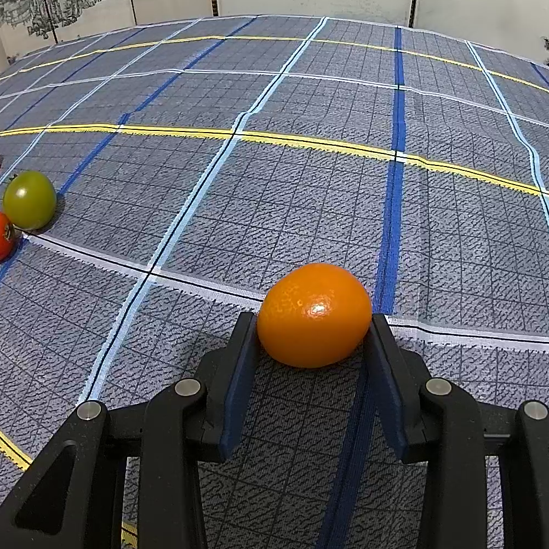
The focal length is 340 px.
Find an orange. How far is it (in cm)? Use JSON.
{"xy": [316, 314], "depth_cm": 9.9}
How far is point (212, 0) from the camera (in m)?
0.685
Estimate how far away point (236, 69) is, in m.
0.286
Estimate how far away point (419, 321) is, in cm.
12.9
